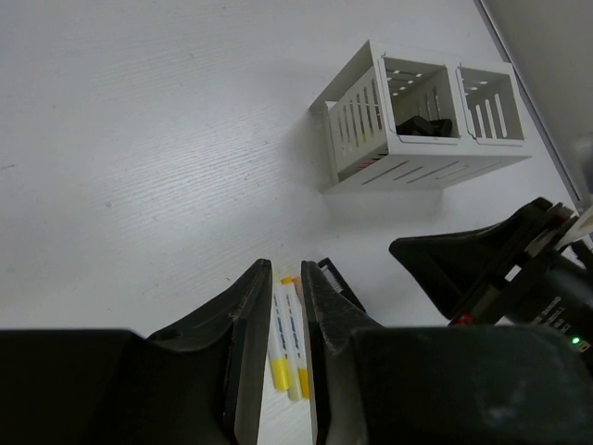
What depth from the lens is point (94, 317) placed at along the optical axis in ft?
1.000

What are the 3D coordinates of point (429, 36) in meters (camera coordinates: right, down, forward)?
(0.195, -0.286, 0.538)

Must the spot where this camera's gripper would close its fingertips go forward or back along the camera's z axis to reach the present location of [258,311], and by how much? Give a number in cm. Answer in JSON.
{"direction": "back", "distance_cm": 4.4}

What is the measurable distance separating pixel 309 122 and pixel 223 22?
0.147 metres

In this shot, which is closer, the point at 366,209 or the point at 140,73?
the point at 140,73

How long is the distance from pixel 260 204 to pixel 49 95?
0.216 m

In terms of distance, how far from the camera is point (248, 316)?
0.090 m

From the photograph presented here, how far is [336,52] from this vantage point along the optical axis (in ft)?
1.518

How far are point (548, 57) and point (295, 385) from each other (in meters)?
0.670

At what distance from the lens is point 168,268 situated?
335 mm

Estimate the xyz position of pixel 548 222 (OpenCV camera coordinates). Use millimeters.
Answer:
(153, -3, 220)

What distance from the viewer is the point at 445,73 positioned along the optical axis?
1.132 ft

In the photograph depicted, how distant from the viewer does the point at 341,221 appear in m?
0.419

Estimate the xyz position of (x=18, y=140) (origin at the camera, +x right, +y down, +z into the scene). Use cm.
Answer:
(-24.1, -7.5, 30.7)

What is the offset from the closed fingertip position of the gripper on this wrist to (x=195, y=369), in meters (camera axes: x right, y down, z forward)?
(-0.008, 0.003, -0.102)

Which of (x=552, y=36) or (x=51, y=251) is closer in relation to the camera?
(x=51, y=251)

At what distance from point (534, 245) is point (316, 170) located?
0.244m

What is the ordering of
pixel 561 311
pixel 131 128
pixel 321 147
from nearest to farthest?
pixel 561 311
pixel 131 128
pixel 321 147

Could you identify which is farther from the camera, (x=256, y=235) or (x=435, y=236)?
(x=256, y=235)

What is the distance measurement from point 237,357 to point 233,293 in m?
0.032

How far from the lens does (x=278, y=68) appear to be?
0.423 meters

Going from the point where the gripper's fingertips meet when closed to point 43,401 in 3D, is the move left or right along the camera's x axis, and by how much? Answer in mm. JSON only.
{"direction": "left", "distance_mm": 16}

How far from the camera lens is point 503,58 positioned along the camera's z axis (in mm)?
605

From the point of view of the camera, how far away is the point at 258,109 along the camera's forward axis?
0.403m

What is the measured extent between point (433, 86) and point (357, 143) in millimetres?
96

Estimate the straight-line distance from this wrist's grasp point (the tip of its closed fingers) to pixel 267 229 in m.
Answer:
0.233

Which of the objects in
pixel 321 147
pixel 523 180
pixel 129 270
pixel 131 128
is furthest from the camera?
pixel 523 180
